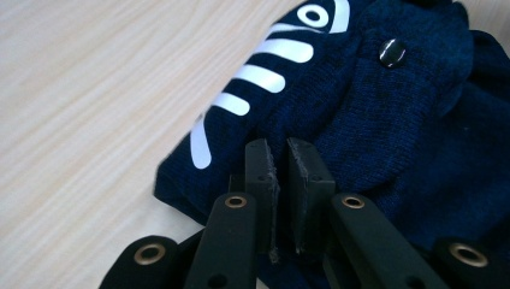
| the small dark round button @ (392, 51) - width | 1 centimeter |
